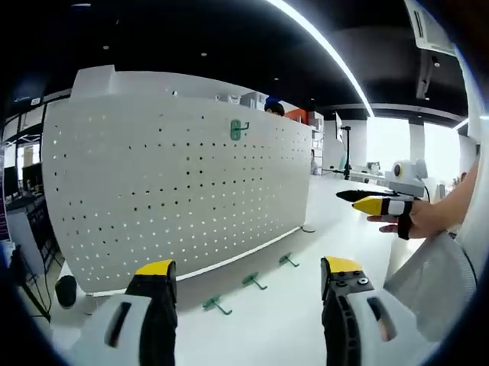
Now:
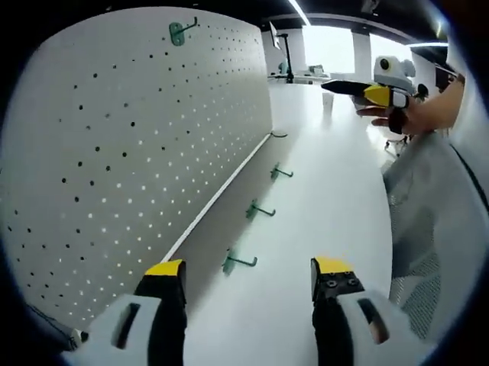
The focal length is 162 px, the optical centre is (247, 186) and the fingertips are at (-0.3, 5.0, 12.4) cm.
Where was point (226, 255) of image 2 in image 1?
[210, 298]
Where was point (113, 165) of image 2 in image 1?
[166, 205]
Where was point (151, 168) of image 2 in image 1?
[190, 219]
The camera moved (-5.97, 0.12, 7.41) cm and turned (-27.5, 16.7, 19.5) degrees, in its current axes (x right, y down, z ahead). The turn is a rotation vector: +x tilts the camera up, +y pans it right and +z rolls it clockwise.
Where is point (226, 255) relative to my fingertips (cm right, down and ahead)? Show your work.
In image 1: (210, 298)
Lens distortion: too large to triangulate
Depth by eye ≈ 21.6 cm
Right of the camera ≈ -2.9 cm
Down from the camera ≈ 10.0 cm
From the fingertips = (right, down, depth) - fingertips = (-2.9, 10.0, 21.6) - (-0.3, 5.0, 12.4) = (-2.6, 5.0, 9.2) cm
Between the fingers? no
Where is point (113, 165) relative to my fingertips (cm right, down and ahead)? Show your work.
In image 1: (166, 205)
Lens distortion: too large to triangulate
Depth by eye ≈ 13.3 cm
Right of the camera ≈ -14.8 cm
Down from the camera ≈ -2.3 cm
From the fingertips = (right, down, depth) - fingertips = (-14.8, -2.3, 13.3) - (-0.3, 5.0, 12.4) = (-14.5, -7.3, 0.9) cm
Between the fingers? no
